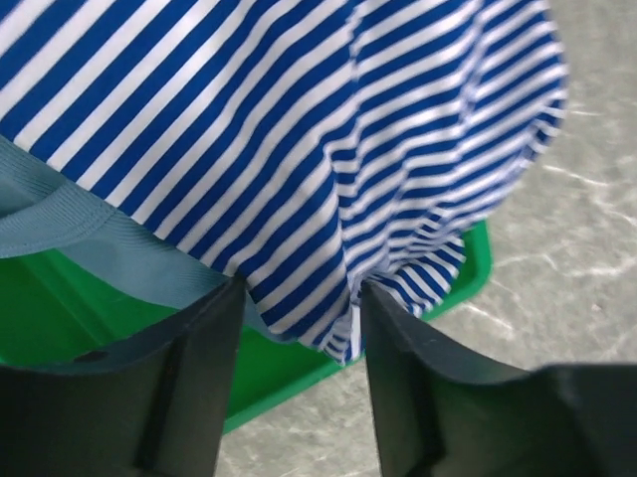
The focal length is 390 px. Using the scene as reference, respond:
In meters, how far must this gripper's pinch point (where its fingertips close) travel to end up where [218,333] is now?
0.047

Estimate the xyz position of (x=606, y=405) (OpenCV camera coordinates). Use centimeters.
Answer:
(2.3, 1.3, 3.1)

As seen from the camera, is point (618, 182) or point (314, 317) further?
point (618, 182)

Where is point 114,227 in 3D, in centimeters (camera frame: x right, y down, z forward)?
(-7.5, -0.5, 14.4)

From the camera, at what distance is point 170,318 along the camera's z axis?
0.101 meters

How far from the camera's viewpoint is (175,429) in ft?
0.256

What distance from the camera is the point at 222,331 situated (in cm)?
11.2

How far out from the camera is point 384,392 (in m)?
0.093

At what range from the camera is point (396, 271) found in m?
0.209

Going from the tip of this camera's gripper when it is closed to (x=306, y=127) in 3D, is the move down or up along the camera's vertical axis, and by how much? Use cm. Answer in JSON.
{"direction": "up", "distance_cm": 5.6}

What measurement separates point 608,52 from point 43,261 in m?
0.391

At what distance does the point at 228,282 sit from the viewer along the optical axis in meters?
0.135

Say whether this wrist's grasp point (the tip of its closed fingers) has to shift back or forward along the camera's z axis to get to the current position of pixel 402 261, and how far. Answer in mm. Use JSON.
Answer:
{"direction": "forward", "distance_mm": 57}

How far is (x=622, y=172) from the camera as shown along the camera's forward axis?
331 mm

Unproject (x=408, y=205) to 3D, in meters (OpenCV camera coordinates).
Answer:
(0.042, -0.016, 0.179)

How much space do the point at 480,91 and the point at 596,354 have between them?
0.415m

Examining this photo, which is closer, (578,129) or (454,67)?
(454,67)

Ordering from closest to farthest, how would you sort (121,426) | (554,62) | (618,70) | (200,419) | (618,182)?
(121,426) < (200,419) < (554,62) < (618,70) < (618,182)

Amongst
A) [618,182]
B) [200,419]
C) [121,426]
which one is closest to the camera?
[121,426]

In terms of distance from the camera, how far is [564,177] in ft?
1.020

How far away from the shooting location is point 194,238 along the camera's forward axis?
139 millimetres

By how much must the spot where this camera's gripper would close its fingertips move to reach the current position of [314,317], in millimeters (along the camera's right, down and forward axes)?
(5, 13, 9)

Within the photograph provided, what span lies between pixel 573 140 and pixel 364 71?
236 millimetres

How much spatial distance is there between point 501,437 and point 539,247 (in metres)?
0.340

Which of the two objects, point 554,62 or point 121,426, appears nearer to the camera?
point 121,426

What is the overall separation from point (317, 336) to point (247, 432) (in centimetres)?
19.2

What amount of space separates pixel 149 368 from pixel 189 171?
8.0cm
